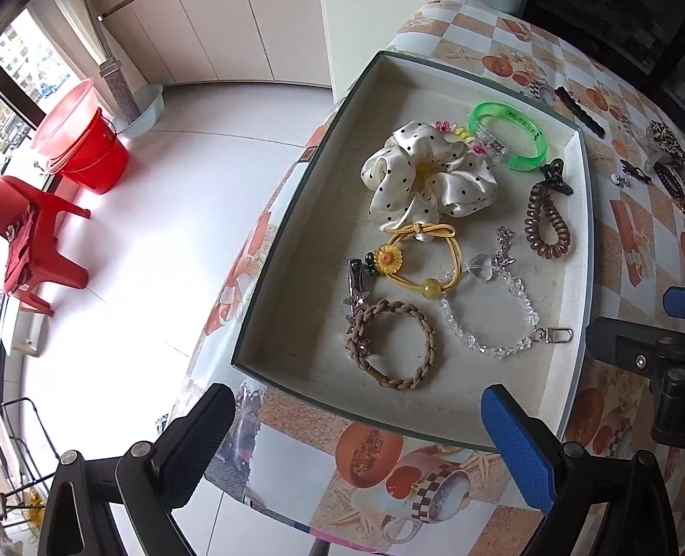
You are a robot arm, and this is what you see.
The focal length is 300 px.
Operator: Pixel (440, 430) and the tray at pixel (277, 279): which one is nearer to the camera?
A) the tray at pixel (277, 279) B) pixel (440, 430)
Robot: B) pixel (440, 430)
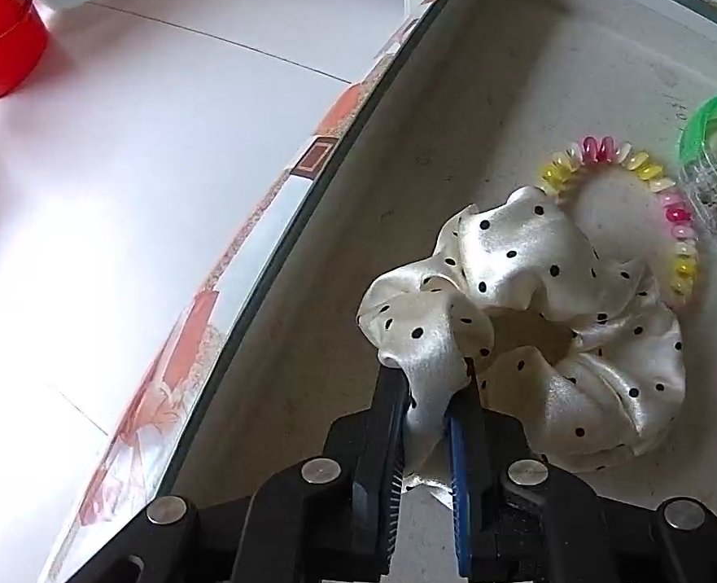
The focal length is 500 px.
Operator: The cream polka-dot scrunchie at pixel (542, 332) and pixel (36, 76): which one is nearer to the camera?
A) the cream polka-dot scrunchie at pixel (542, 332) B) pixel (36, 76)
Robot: A) the cream polka-dot scrunchie at pixel (542, 332)
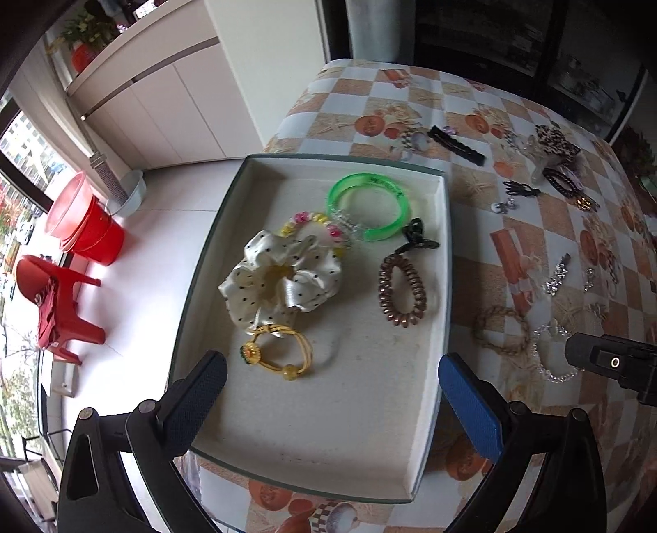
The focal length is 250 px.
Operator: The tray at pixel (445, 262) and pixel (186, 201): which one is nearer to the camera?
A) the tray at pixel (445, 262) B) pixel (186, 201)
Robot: A) the tray at pixel (445, 262)
